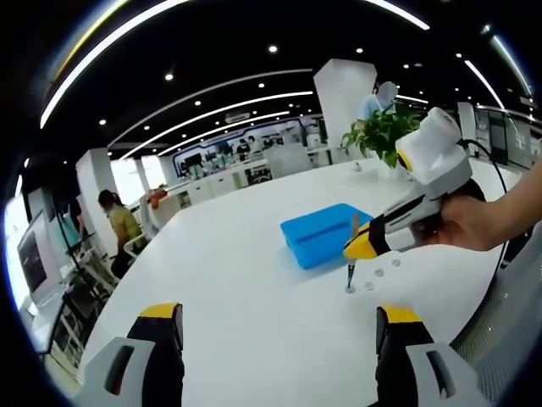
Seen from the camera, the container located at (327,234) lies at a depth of 400 millimetres.
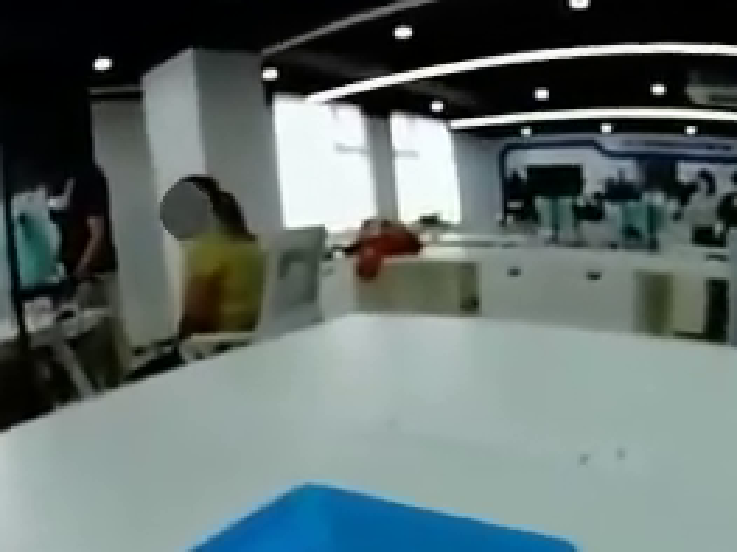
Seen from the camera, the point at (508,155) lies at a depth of 5788 millimetres.
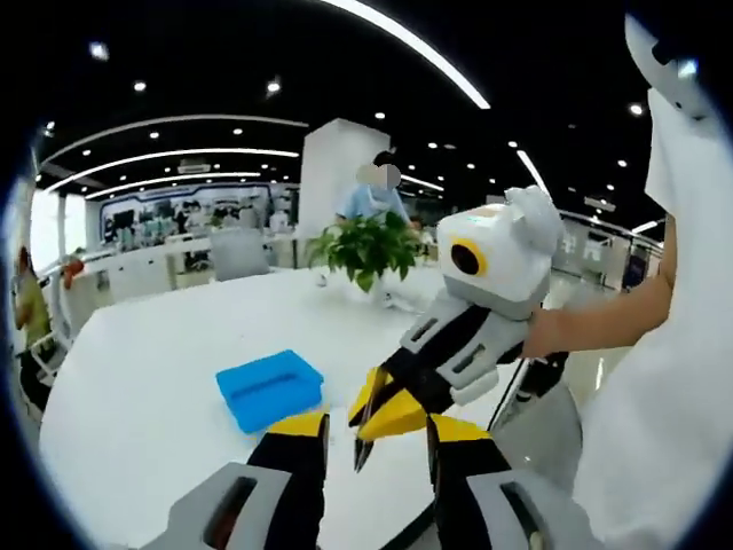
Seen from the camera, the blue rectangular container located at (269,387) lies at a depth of 401 millimetres.
